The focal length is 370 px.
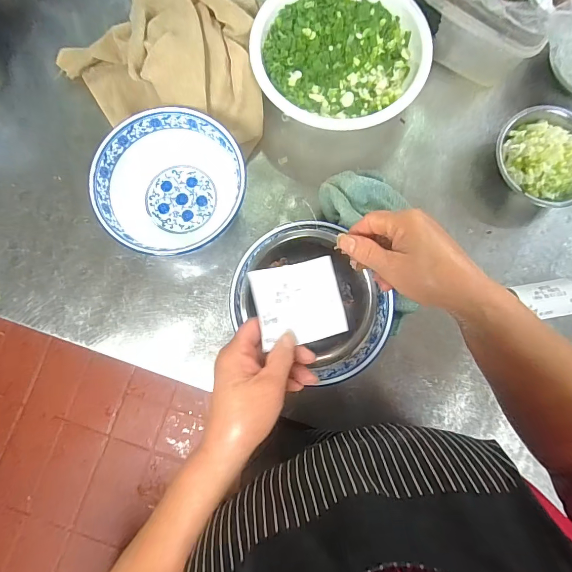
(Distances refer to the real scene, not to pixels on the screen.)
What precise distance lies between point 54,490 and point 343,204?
1315mm

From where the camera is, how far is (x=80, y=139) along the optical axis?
50.8cm

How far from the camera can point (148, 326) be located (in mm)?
466

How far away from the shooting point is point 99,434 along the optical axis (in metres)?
1.17

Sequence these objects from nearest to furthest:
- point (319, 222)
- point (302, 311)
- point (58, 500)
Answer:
point (302, 311) → point (319, 222) → point (58, 500)

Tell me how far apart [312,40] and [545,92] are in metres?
0.35

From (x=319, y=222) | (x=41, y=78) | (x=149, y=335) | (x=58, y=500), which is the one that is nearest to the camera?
(x=319, y=222)

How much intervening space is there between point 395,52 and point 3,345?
1.37 meters

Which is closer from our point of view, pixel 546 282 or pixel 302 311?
pixel 302 311

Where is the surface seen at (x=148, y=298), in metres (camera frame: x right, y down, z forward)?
(-0.177, 0.015, 0.473)

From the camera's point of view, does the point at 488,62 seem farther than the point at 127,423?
No

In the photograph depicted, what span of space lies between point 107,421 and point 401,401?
1.05m

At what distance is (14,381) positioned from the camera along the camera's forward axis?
118.9 centimetres

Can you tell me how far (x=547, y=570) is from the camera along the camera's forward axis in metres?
0.17

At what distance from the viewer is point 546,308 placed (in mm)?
459

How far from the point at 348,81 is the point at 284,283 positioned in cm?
32.5

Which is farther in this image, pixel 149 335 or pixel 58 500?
pixel 58 500

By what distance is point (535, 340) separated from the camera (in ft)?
0.91

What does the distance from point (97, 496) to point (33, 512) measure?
0.18 meters

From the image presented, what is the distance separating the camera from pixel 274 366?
29.3cm

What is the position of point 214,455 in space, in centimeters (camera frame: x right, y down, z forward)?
(-5.3, 12.6, 27.9)

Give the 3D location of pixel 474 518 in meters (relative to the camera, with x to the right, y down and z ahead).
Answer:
(0.099, 0.121, 0.200)

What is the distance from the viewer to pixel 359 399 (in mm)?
466
